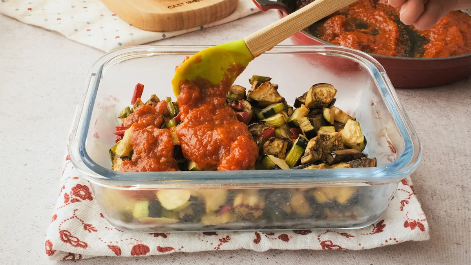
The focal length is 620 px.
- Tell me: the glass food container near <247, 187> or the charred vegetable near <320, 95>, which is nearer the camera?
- the glass food container
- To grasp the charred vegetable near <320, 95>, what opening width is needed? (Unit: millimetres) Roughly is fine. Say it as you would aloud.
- twenty-five millimetres
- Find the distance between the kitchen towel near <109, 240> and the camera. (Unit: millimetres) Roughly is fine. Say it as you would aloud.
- four hundred seventeen millimetres
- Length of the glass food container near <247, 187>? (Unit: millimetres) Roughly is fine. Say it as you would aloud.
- two hundred thirty-five millimetres
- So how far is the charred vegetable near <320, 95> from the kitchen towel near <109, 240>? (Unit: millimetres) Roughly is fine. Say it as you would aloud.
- one hundred ninety millimetres
